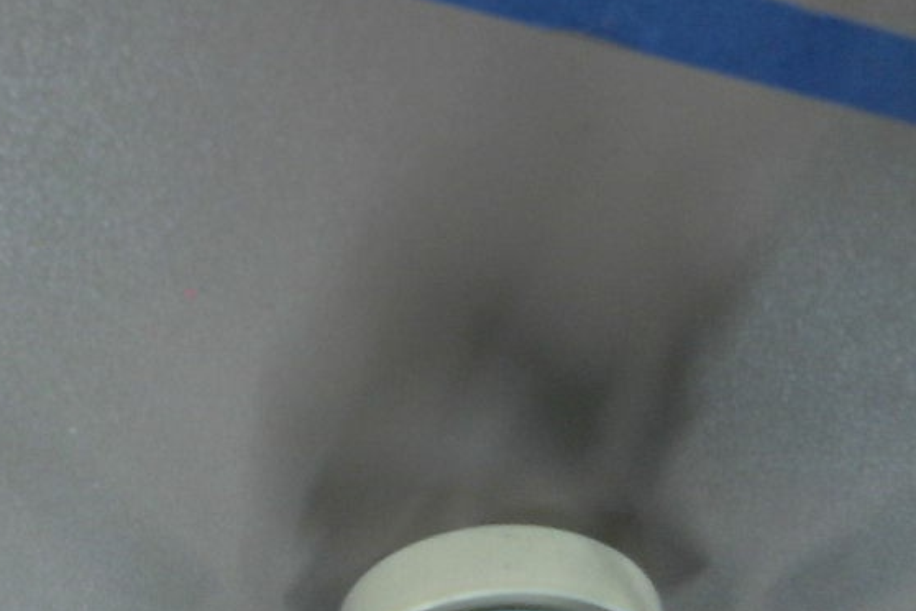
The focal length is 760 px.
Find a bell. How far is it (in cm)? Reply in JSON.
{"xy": [504, 600], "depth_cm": 13.1}
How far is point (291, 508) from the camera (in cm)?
15.4
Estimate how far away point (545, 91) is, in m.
0.107
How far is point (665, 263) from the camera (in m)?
0.123
